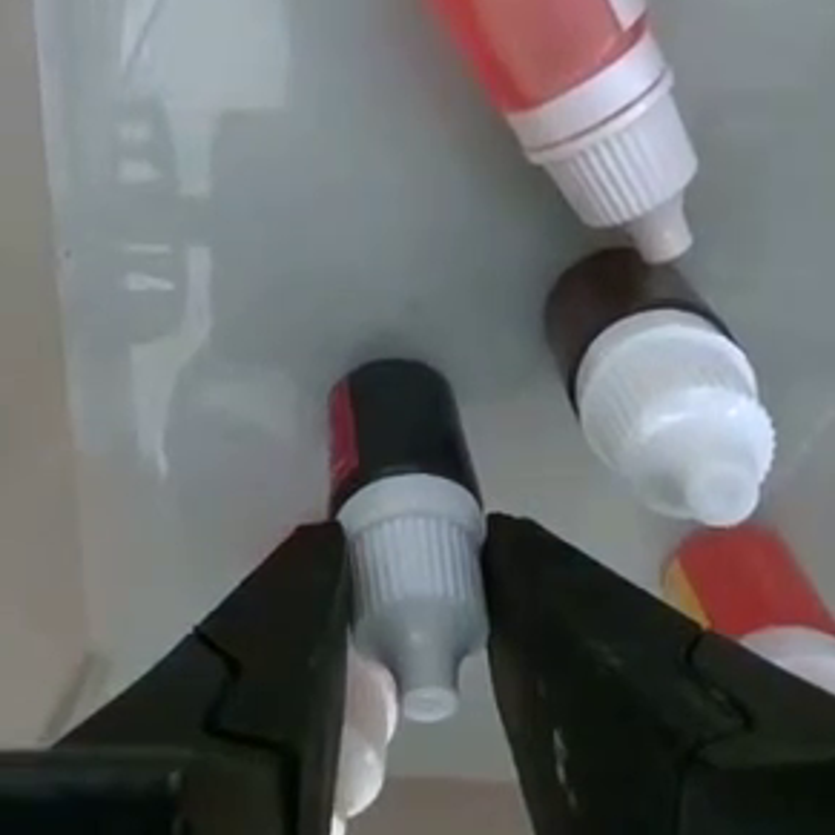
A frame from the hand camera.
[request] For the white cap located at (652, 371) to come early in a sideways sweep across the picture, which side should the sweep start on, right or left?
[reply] right
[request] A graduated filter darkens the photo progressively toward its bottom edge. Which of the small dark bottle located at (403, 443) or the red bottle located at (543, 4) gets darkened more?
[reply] the small dark bottle
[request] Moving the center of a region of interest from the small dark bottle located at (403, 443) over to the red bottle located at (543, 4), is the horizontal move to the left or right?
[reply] right
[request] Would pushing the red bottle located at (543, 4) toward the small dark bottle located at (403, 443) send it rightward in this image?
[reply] no
